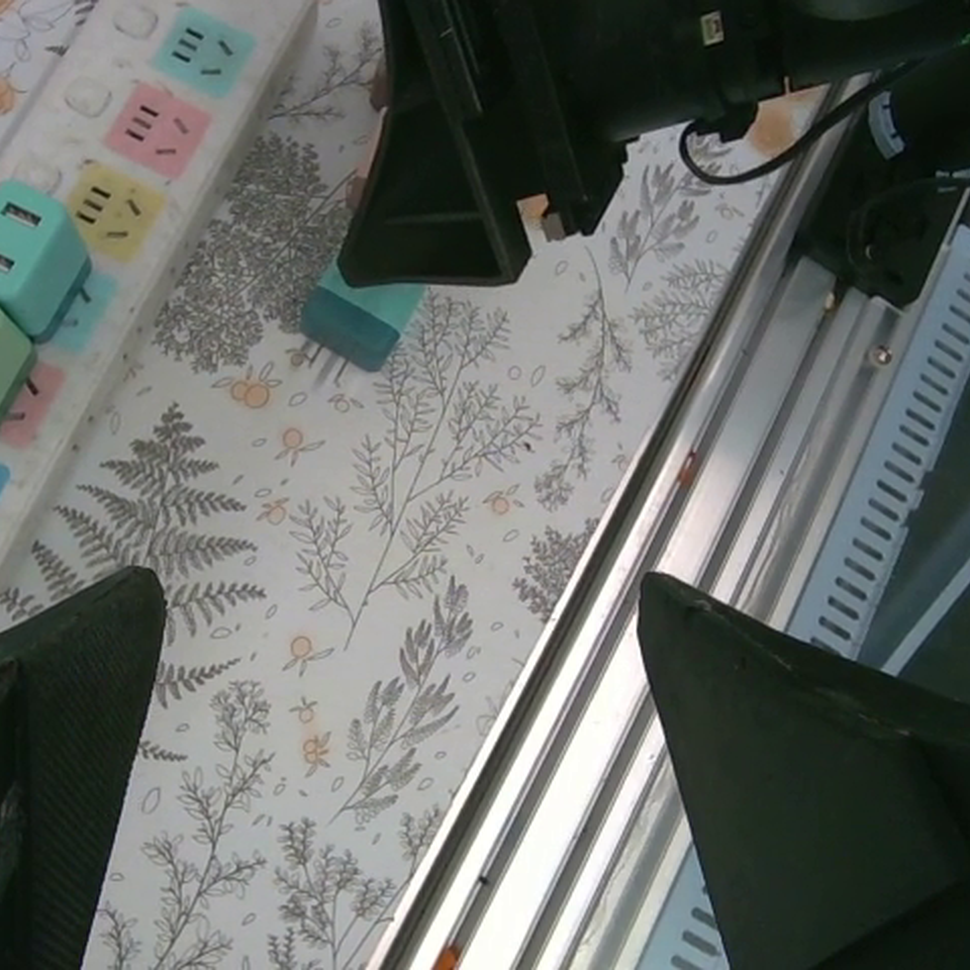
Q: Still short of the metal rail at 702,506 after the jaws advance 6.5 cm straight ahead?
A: yep
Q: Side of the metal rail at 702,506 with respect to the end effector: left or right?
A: right
